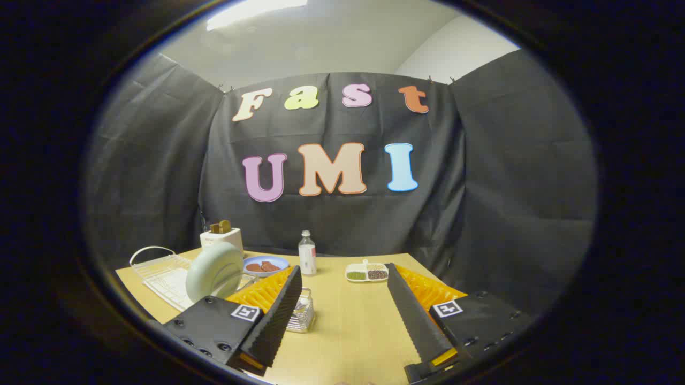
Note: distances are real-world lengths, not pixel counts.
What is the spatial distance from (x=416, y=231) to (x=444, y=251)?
0.24m

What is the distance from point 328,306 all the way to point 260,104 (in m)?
1.34

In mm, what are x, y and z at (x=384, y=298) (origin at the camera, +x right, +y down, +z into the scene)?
(107, 332, 425)

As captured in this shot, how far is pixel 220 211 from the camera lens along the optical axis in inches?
36.56

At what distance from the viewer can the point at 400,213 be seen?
91.8 cm

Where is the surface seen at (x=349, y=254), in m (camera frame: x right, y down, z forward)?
(0.008, 0.362, 0.961)

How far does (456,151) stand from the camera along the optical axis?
0.89m

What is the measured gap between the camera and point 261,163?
949 mm

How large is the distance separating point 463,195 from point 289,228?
1.04 metres

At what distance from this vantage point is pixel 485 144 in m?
0.71

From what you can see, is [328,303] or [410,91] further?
[410,91]

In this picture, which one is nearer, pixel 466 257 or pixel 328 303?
pixel 328 303

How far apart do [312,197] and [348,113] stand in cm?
62.8

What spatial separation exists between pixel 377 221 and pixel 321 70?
130.8cm

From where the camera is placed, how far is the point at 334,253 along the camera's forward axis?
0.98 m

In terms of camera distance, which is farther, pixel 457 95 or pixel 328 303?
pixel 457 95

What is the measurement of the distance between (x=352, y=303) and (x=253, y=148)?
1.06m

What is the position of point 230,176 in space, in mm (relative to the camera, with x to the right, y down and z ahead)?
(-739, -167, 918)

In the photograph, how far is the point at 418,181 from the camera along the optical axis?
923mm

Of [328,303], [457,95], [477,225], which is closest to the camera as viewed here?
[328,303]

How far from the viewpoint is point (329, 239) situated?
0.98 meters

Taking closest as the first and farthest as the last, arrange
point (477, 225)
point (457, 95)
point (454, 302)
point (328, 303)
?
1. point (454, 302)
2. point (328, 303)
3. point (477, 225)
4. point (457, 95)

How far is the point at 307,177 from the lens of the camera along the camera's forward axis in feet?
3.16
